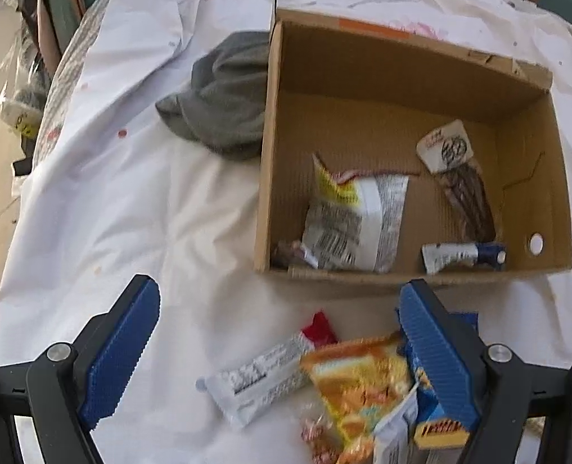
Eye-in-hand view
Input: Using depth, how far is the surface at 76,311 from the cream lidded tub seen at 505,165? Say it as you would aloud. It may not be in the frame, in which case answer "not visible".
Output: not visible
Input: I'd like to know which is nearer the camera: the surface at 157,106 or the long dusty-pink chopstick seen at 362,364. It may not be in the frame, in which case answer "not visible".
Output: not visible
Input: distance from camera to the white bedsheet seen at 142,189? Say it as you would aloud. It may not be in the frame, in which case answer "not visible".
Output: thirty-one centimetres
